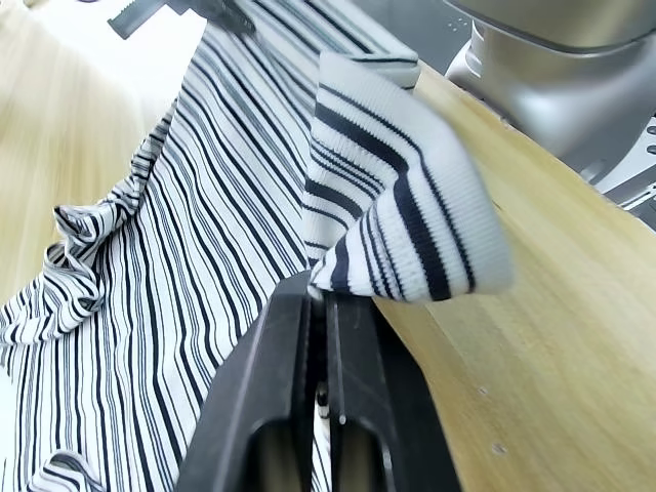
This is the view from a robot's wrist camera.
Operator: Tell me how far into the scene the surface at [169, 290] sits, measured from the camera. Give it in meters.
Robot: 0.220 meters
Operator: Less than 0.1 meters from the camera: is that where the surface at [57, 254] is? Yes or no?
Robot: no
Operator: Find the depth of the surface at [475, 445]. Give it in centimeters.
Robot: 12.6 centimeters
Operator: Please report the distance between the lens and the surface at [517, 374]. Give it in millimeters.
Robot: 131 millimeters
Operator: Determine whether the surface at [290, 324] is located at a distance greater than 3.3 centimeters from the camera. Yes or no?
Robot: yes
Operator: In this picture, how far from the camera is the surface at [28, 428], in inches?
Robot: 8.4 inches
